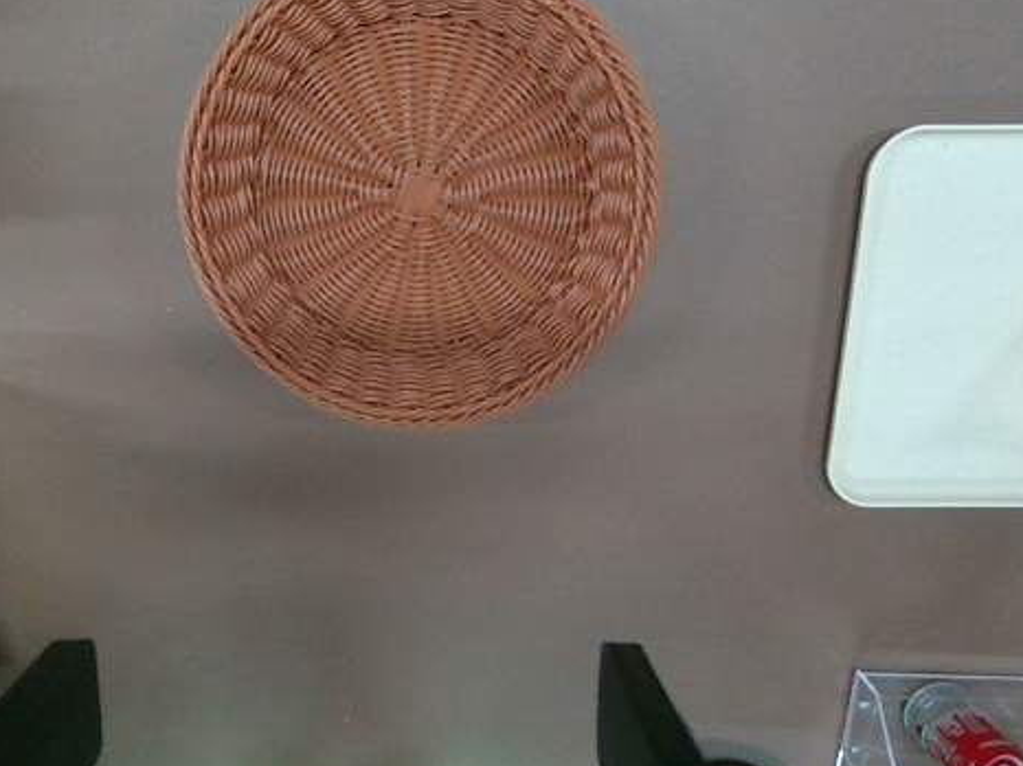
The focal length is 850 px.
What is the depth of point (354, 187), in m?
0.558
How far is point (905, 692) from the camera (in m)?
0.662
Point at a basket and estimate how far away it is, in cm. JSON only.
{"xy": [418, 178], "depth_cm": 55.2}
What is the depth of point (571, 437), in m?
0.615
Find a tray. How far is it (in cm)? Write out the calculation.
Position in the image: (940, 350)
Endpoints: (970, 126), (970, 505)
Span in pixels = 505 - 126 = 379 px
Actual span ~ 26.8 cm
Distance from the camera = focal length * actual span / span in pixels = 850 * 26.8 / 379 = 60.1 cm
